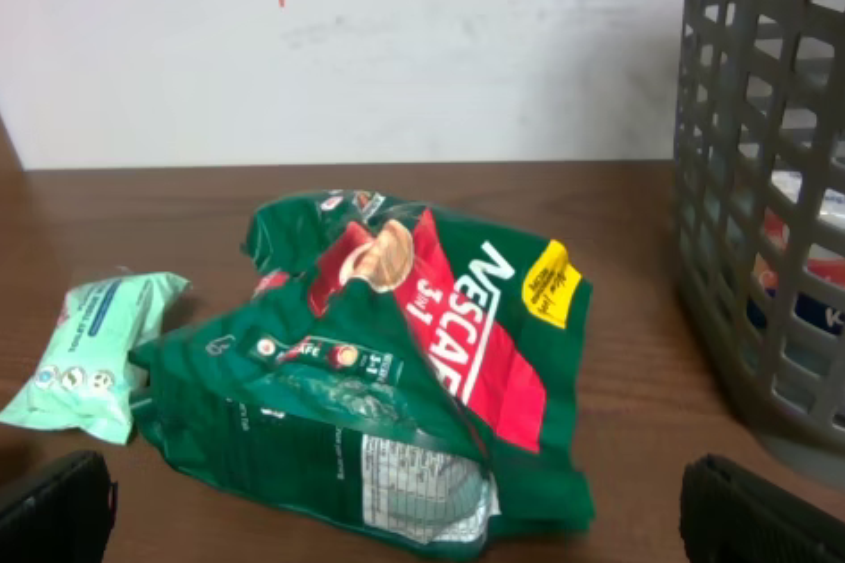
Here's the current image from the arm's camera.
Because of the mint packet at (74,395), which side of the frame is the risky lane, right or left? left
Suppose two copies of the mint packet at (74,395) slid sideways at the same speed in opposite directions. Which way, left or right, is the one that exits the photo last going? right
